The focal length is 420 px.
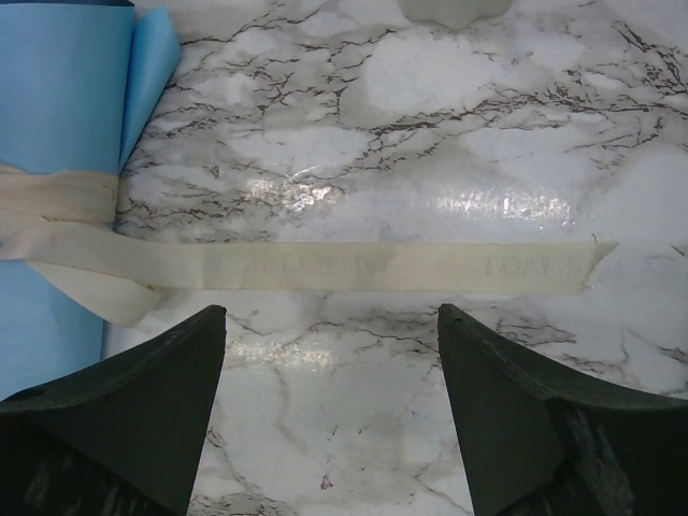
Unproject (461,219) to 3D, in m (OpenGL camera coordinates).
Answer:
(0.059, 0.021, -0.216)

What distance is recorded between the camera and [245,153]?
229 mm

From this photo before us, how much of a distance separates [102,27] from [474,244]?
0.688 feet

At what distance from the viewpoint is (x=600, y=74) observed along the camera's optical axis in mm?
204

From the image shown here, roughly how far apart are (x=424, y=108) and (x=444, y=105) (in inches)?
0.40

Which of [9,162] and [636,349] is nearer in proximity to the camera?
[9,162]

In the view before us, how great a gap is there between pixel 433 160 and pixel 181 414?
6.53 inches

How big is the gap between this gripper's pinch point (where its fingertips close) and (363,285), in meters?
0.078

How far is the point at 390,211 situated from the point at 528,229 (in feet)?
0.229

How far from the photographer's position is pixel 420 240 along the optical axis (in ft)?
0.720

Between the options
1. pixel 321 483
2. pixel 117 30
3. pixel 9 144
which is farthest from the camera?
pixel 321 483

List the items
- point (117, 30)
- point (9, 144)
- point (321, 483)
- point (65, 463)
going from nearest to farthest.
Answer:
point (65, 463) < point (9, 144) < point (117, 30) < point (321, 483)

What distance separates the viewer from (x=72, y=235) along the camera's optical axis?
196mm

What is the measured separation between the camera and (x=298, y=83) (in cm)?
22.3

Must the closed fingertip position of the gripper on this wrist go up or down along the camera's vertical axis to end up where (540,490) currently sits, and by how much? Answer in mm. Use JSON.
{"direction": "down", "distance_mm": 19}

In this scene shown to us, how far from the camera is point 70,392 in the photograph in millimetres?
76

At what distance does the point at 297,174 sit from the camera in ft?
0.741

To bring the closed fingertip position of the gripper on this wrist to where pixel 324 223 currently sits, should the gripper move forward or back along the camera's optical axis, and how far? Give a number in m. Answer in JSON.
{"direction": "forward", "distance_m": 0.077}

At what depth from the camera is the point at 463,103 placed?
0.698ft

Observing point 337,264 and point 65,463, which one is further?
point 337,264

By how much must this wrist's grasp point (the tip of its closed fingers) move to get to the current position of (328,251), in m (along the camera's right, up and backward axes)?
(-0.004, 0.025, -0.077)

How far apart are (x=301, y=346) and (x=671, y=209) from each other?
19.8cm

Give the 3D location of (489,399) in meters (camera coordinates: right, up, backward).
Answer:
(0.032, -0.031, -0.095)

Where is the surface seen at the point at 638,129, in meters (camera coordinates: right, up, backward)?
(0.141, 0.064, -0.203)

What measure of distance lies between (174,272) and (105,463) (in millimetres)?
174

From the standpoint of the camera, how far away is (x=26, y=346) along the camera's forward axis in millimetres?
207

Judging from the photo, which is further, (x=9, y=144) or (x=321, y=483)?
(x=321, y=483)
